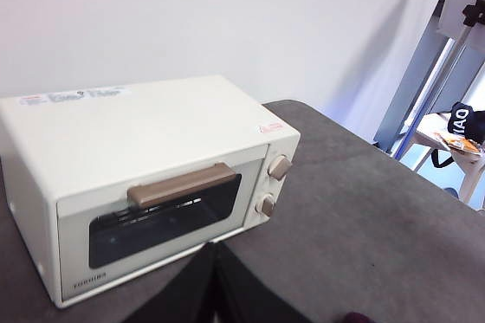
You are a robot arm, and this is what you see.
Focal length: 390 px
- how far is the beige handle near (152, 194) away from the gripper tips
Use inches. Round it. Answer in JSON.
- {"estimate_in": 12}
